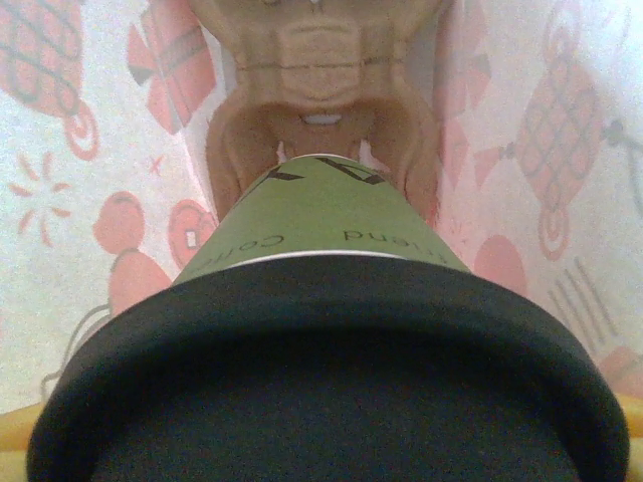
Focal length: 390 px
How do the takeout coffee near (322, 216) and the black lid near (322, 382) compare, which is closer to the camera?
black lid
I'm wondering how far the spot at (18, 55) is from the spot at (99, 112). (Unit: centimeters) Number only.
4.3
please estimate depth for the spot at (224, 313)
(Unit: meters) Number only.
0.049
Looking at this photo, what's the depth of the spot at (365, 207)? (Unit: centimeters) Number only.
8.4
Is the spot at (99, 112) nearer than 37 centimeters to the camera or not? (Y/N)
Y
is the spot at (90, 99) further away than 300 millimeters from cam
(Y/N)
N
